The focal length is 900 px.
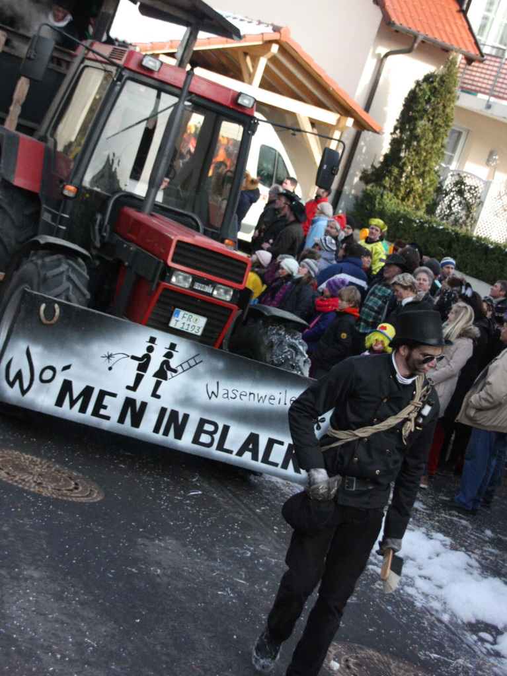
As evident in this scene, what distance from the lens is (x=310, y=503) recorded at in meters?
4.20

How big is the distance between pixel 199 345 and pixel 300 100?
611 inches

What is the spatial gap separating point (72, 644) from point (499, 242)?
16.6m

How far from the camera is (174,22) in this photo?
8.62 m

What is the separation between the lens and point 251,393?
6.96 m

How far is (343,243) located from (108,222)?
6.60 m

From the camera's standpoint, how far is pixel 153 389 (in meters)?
6.77

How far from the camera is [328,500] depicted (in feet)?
13.7

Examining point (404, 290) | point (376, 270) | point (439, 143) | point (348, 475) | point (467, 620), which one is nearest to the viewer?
point (348, 475)

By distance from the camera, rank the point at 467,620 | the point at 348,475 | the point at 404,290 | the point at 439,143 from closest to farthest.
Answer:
the point at 348,475, the point at 467,620, the point at 404,290, the point at 439,143

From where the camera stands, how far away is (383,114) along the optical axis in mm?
23719

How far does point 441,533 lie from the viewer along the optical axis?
7.85 m

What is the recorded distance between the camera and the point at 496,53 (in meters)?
27.4

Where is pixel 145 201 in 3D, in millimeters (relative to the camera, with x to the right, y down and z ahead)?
(-892, -1129, 7375)

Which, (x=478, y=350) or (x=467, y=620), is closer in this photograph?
(x=467, y=620)

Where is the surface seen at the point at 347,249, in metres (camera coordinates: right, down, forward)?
(1.33, -1.25, 12.73)

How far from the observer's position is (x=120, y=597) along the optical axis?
4715 mm

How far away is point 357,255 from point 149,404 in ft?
18.1

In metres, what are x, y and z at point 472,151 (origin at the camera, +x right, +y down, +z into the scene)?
(6.42, -5.48, 26.28)

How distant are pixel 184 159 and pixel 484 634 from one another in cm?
450

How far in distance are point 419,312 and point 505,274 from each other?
1392 cm

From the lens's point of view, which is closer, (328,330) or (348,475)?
(348,475)

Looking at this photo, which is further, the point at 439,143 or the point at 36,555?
the point at 439,143
